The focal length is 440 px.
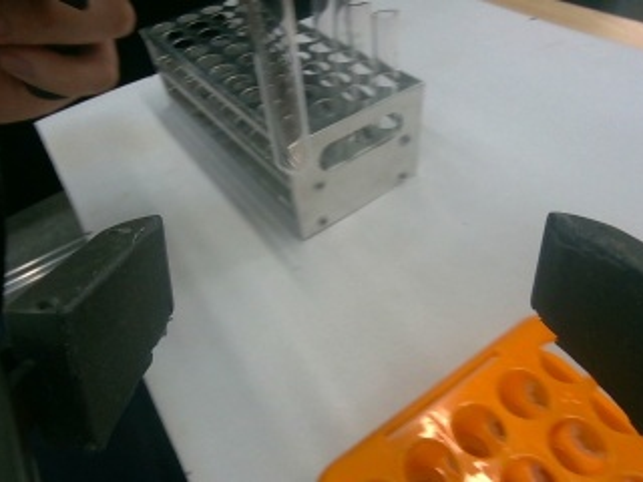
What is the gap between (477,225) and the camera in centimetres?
28.1

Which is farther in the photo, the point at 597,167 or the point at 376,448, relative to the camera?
the point at 597,167

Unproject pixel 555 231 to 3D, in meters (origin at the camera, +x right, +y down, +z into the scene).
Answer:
(0.046, -0.002, 0.085)

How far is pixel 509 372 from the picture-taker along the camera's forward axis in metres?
0.165

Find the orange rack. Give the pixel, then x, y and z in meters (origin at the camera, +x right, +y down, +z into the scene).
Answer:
[499,422], at (0.063, 0.065, 0.154)

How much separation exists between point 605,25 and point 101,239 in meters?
0.587

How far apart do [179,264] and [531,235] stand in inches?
8.84

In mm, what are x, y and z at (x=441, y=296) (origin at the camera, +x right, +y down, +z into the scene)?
(68, 31, 248)

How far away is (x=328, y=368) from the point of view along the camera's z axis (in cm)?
22.6

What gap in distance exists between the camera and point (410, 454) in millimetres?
150

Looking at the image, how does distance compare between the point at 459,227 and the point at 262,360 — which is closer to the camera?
the point at 262,360

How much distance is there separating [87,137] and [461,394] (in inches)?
15.39

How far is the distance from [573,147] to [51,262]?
50.55 inches

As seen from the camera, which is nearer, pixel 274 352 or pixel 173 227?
pixel 274 352

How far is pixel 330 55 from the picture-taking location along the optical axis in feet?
0.996

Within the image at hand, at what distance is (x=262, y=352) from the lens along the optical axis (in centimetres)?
23.6

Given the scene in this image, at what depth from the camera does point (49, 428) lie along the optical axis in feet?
0.222

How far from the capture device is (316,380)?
0.728 ft
